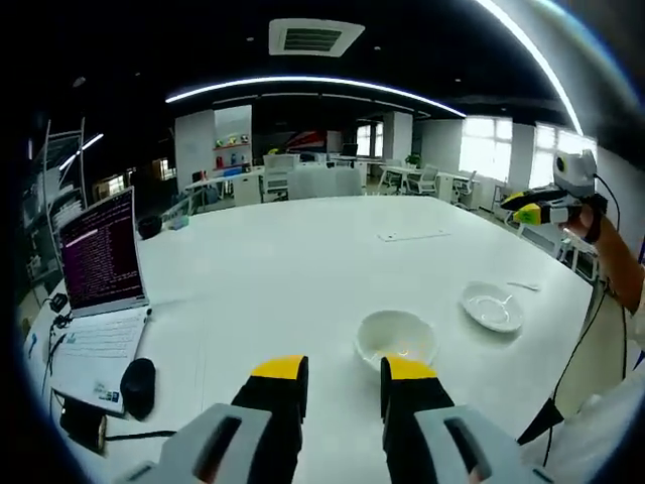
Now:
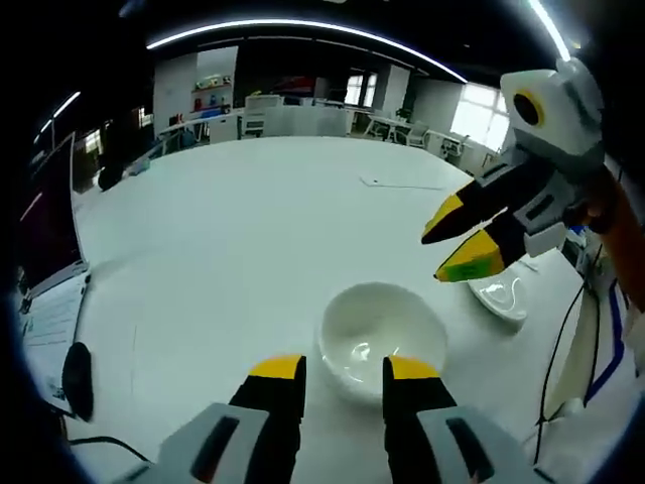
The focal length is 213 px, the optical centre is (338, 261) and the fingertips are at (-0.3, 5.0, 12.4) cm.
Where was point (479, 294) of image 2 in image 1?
[471, 313]
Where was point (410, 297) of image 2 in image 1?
[414, 318]
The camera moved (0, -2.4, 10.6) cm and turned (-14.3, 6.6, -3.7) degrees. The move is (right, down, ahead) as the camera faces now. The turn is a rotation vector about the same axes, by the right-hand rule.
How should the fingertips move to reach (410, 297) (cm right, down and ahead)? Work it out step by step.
In image 1: (414, 318)
Lens distortion: too large to triangulate
Depth by eye: about 17.1 cm
Right of the camera: about 6.1 cm
Down from the camera: about 3.1 cm
Offset = (right, down, depth) - fingertips = (6.1, 3.1, 17.1) - (-0.3, 5.0, 12.4) = (6.4, -1.9, 4.7) cm
Between the fingers? no
